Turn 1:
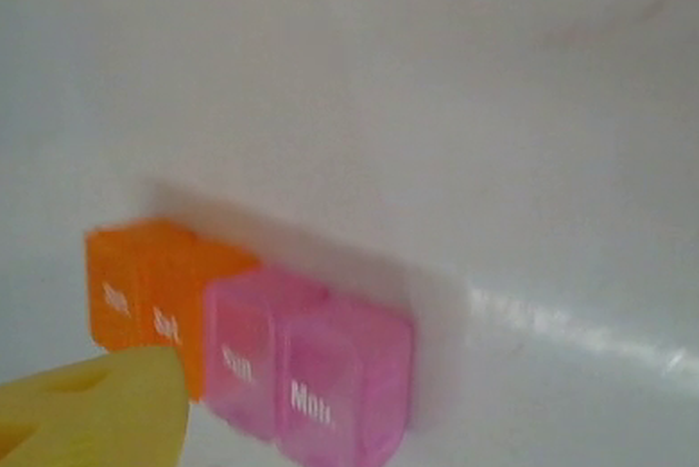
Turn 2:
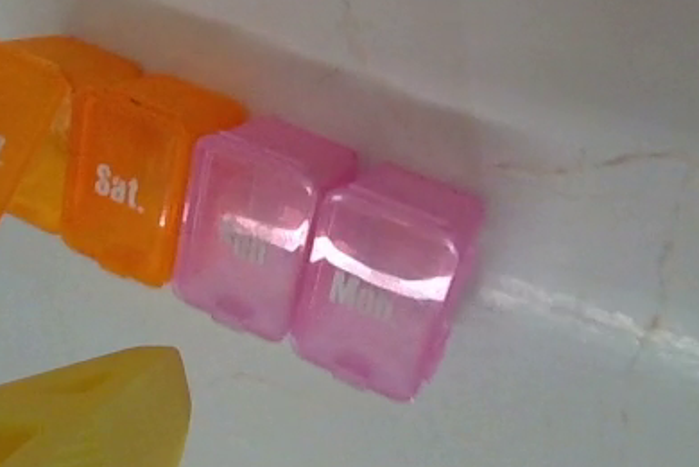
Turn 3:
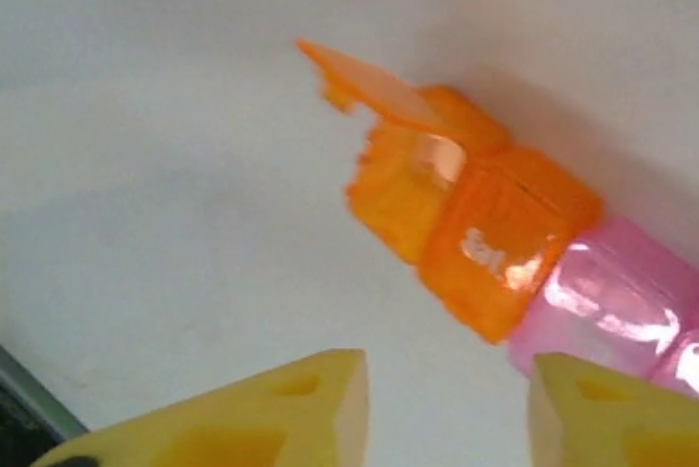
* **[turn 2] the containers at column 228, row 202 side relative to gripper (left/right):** left
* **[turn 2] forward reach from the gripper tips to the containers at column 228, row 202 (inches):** 1.9
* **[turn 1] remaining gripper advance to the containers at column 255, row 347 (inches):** 2.6
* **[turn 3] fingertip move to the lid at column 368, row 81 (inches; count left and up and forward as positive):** (+0.6, +0.7, +2.3)
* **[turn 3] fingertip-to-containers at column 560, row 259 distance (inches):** 2.5
